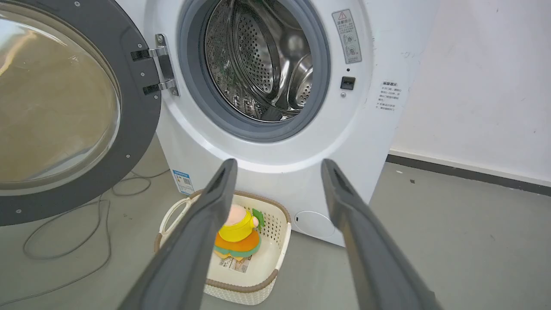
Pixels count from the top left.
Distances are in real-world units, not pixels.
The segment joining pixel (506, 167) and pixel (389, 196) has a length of 489 millimeters.
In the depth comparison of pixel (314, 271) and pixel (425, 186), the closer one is pixel (314, 271).
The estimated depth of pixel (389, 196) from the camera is 801 millimeters.
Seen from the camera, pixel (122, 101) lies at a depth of 435 millimeters.
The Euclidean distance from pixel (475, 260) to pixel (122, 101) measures 1017 millimeters.
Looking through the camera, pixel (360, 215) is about 77 millimeters away.
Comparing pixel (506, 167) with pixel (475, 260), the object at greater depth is pixel (506, 167).
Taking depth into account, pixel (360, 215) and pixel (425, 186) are 961 millimeters apart.
